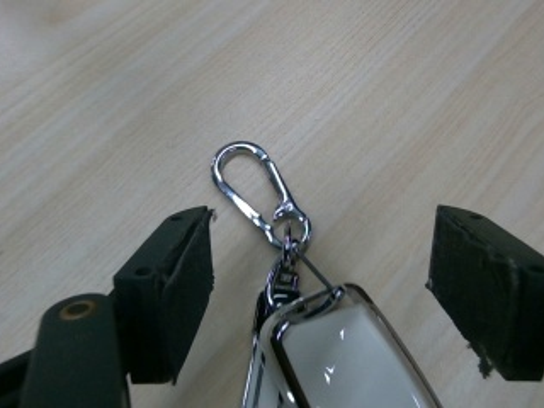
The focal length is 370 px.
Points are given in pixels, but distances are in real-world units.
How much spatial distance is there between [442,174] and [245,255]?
84mm

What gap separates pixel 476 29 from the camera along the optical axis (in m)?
0.159

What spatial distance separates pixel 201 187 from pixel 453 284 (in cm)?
8.9

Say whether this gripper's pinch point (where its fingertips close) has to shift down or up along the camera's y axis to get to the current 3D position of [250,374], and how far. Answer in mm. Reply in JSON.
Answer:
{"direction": "down", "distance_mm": 48}

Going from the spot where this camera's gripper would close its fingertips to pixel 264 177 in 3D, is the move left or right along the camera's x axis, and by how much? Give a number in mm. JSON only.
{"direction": "left", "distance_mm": 19}

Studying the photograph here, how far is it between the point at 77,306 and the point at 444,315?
0.118 metres

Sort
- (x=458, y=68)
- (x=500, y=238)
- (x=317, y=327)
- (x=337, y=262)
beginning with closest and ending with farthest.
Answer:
(x=500, y=238)
(x=317, y=327)
(x=337, y=262)
(x=458, y=68)

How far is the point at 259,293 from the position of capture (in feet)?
0.422

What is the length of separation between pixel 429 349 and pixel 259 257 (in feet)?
0.225

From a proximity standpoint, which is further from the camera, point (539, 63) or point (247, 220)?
point (539, 63)

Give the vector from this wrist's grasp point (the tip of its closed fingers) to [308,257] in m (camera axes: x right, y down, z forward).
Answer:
(-0.003, 0.012, 0.020)

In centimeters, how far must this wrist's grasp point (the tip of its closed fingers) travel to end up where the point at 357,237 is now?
2.8

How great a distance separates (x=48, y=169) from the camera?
0.443ft

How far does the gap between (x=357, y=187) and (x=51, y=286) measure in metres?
0.112

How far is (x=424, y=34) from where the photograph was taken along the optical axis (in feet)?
0.514

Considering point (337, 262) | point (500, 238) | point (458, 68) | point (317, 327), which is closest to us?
point (500, 238)

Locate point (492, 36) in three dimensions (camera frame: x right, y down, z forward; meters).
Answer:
(0.099, -0.075, 0.159)

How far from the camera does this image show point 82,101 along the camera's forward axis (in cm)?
14.1

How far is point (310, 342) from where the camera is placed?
4.28 inches

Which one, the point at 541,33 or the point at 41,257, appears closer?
the point at 41,257

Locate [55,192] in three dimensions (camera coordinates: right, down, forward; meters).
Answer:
(-0.075, -0.004, 0.133)

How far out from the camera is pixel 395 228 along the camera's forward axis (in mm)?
137

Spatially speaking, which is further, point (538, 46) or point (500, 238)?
point (538, 46)

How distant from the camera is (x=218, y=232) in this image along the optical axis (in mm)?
133

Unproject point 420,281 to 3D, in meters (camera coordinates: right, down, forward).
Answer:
(0.055, 0.029, 0.133)

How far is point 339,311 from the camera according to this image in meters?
0.113
